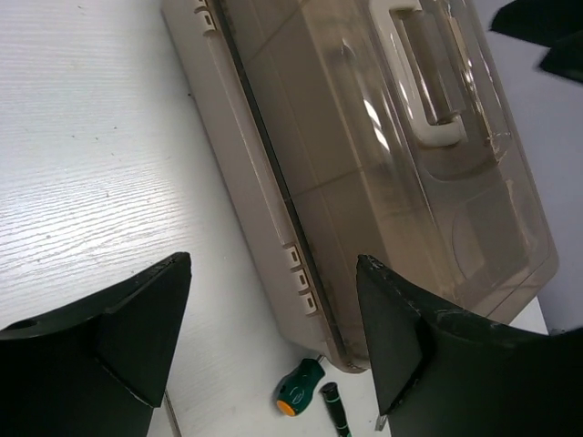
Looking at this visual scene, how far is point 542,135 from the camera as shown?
67.9 cm

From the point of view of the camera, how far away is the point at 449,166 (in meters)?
0.250

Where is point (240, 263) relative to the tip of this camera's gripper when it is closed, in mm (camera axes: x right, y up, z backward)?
(-41, -27, -231)

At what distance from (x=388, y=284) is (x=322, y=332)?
19.4 centimetres

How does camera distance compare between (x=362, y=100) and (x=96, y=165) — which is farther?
(x=96, y=165)

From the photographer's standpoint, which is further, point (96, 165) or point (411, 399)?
point (96, 165)

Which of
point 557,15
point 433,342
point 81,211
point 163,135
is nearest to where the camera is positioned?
point 433,342

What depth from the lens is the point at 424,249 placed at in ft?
0.756

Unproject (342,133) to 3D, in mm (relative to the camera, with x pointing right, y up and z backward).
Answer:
(36, 55, -222)

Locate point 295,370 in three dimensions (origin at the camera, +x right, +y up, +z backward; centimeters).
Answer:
(1.2, -16.2, -38.7)

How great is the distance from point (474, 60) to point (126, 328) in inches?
12.35

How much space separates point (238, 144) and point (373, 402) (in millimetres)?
363

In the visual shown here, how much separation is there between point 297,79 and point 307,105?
0.059 feet

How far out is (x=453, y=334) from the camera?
0.067 m

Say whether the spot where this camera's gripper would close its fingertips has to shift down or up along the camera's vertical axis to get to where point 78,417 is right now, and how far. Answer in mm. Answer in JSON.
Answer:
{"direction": "down", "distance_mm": 24}

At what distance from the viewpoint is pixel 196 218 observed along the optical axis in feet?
1.192

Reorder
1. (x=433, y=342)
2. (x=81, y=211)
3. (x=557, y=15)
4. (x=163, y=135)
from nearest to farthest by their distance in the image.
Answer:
(x=433, y=342) → (x=557, y=15) → (x=81, y=211) → (x=163, y=135)

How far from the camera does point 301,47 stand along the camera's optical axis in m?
0.224

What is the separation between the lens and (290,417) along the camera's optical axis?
0.385 meters

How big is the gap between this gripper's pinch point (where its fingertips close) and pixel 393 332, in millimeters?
64

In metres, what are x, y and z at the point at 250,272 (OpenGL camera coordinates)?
(-0.036, -0.054, -0.384)

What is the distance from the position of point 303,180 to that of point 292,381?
22.7 centimetres

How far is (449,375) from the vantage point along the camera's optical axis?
64 millimetres

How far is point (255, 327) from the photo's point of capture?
1.244 ft

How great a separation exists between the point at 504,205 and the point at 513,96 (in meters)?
0.558

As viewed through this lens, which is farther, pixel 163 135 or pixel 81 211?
pixel 163 135

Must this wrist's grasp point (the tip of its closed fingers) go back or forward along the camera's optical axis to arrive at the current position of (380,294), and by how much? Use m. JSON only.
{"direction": "back", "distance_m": 0.040}
